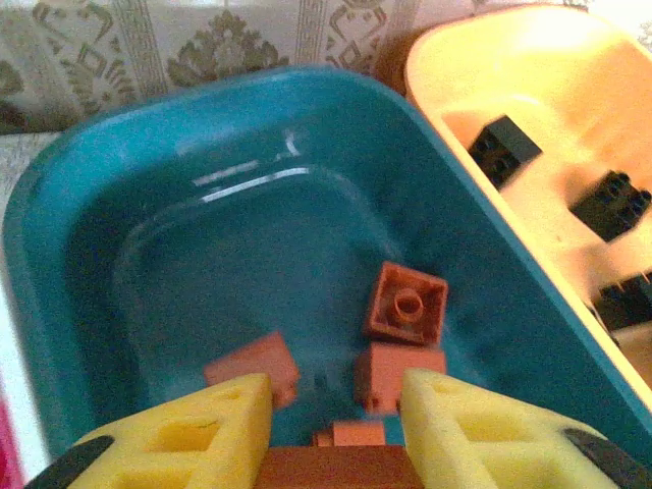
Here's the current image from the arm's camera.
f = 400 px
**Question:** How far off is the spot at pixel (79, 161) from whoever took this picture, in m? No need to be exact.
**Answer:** 0.15m.

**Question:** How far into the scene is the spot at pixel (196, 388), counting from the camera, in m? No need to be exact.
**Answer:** 0.17m.

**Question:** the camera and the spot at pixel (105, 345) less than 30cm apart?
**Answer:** Yes.

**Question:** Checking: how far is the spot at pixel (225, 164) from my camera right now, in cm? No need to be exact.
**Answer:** 20cm.

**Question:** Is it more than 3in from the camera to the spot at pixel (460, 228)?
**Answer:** Yes.

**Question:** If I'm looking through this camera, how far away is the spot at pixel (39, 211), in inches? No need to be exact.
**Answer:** 5in.

